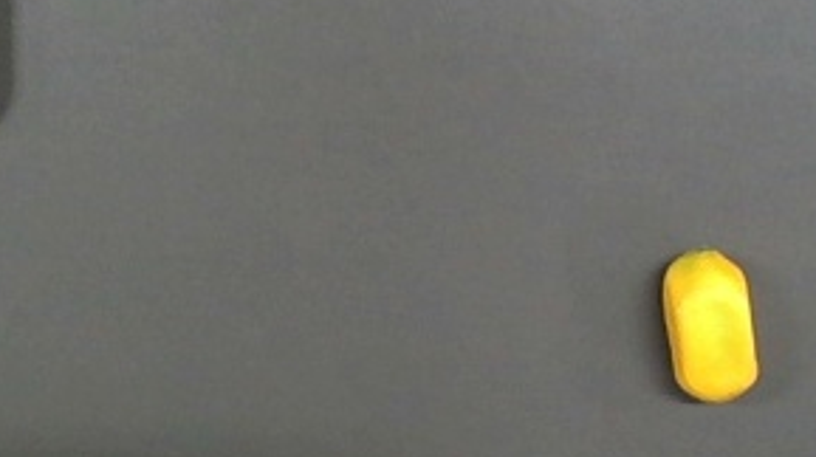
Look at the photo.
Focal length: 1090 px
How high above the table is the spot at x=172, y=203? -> It's 0.0 inches up.
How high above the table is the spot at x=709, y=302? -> It's 1.8 inches up.
